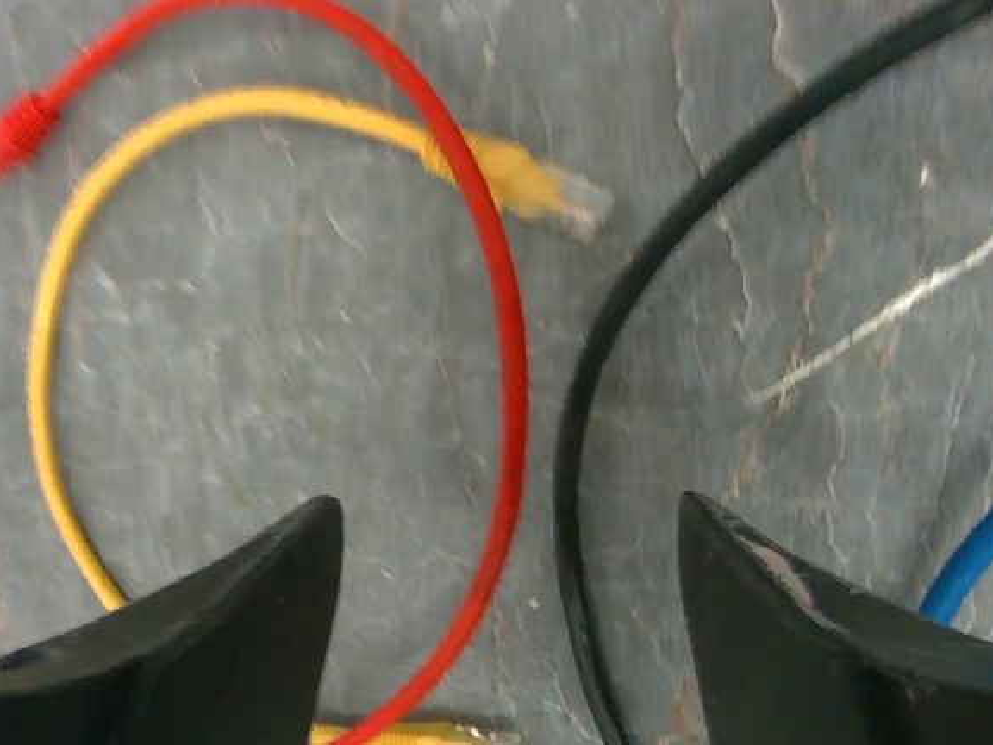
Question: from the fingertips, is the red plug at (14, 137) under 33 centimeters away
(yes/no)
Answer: yes

